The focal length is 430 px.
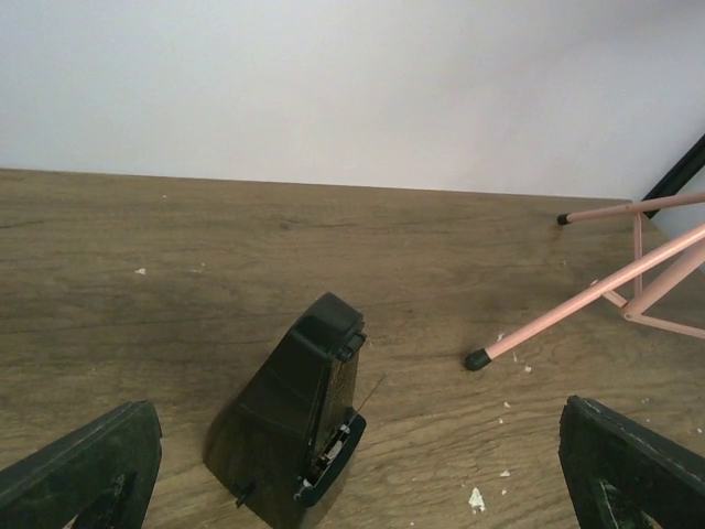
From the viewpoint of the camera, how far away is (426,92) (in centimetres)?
57.4

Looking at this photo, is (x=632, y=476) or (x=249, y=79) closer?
(x=632, y=476)

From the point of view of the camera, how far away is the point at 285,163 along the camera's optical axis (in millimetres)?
601

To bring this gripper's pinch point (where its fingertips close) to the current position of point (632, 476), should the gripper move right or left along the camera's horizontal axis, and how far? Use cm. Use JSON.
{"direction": "right", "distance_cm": 4.5}

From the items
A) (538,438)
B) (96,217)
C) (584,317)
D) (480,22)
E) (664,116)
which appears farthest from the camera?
(664,116)

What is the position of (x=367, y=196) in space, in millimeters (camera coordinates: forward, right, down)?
(650, 16, -108)

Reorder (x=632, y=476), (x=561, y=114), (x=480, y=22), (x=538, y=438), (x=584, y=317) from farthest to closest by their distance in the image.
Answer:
(x=561, y=114)
(x=584, y=317)
(x=480, y=22)
(x=538, y=438)
(x=632, y=476)

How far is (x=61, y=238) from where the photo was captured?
17.95 inches

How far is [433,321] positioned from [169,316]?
0.292 metres

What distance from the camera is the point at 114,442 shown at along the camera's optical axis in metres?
0.078

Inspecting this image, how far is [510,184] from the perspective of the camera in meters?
0.752

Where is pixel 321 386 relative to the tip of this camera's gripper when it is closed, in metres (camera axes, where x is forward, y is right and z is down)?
(0.132, -0.019, 0.027)

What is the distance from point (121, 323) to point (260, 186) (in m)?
0.270

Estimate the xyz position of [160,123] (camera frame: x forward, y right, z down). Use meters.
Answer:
(0.514, -0.236, -0.173)

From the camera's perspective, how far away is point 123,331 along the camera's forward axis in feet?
1.325

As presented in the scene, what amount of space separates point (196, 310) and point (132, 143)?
0.780 ft

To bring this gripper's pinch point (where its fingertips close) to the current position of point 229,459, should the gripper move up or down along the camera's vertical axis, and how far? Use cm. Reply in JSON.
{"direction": "down", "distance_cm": 10.3}

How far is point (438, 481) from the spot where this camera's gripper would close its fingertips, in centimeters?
34.0

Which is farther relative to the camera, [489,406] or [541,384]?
[541,384]

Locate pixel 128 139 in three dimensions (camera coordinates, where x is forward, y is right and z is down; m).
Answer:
(0.518, -0.277, -0.156)

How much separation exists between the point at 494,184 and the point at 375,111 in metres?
0.276

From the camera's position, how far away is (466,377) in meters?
0.473

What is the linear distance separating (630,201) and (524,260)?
0.414m

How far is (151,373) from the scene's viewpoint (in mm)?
385

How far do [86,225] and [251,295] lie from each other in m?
0.202

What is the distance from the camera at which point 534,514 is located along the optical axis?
1.277 feet

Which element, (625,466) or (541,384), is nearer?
(625,466)
